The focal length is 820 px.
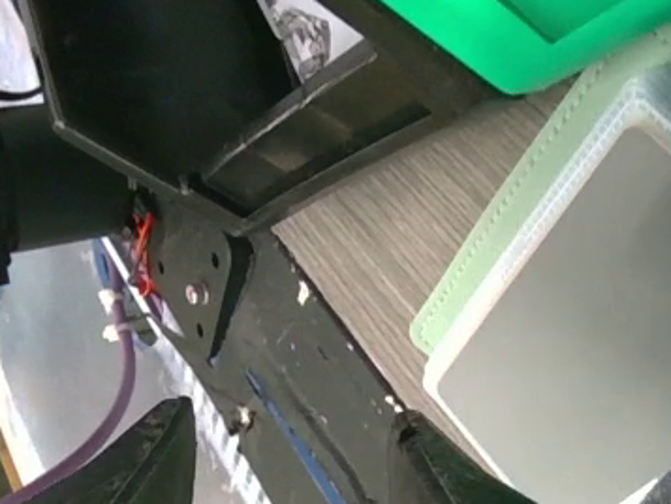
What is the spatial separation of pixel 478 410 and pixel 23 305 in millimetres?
540

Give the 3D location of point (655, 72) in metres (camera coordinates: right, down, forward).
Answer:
(0.059, -0.033, 0.154)

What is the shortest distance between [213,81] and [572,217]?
0.126 m

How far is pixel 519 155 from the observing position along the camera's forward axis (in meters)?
0.194

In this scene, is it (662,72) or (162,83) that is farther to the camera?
(162,83)

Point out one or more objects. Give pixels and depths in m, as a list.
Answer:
- grey credit card (645, 316): 0.160 m

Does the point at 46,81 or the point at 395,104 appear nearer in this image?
the point at 395,104

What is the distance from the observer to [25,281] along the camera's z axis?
24.71 inches

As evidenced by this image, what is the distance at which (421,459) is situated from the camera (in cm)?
11.0

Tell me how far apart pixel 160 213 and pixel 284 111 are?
17.4cm

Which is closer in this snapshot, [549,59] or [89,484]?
[89,484]

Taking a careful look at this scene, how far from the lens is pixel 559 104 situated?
7.05 inches

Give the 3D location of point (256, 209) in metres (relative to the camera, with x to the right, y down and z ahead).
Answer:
(-0.023, -0.012, 0.235)

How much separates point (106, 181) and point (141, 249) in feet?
0.137

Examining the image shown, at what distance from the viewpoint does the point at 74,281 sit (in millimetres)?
517

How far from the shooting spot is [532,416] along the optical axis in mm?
185

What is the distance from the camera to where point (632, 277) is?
16.1cm

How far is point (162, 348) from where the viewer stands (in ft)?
1.318
